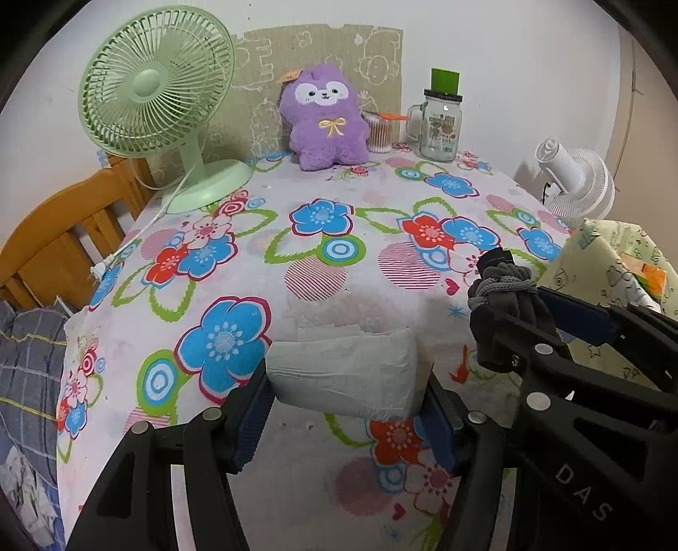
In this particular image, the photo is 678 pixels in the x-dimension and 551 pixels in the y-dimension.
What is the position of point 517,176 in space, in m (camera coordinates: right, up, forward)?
(0.576, 0.391, 0.647)

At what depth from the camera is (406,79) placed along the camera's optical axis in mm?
401

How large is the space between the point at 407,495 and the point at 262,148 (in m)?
0.58

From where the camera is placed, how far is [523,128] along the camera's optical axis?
1.673 feet

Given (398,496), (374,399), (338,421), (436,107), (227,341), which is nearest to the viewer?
(374,399)

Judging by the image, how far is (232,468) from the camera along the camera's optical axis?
0.06m

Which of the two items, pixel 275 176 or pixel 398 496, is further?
pixel 275 176

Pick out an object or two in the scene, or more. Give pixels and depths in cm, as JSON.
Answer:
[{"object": "white tissue pack", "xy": [343, 375], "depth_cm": 8.6}]

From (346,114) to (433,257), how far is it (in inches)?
11.45

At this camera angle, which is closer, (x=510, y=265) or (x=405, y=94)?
(x=510, y=265)

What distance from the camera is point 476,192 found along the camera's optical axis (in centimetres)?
34.1

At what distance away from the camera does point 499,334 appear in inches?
3.69

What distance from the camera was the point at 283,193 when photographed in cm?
34.0

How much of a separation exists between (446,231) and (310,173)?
9.35 inches

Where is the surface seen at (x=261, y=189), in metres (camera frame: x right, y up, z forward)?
(-0.121, 0.161, 0.357)

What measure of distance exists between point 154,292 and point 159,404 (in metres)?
0.13

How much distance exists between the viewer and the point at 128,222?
17.63 inches

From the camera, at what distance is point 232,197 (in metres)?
0.35
